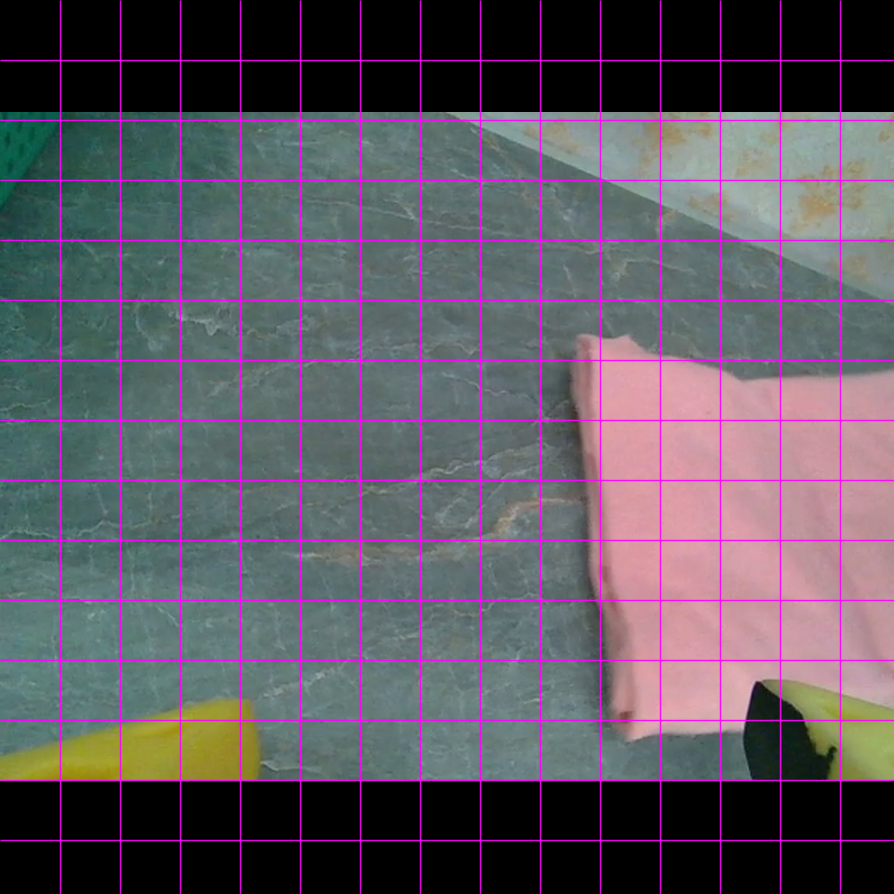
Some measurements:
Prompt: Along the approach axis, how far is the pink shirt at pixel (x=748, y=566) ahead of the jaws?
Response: 0.192m

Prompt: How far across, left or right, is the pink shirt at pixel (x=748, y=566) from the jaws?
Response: 0.125m right

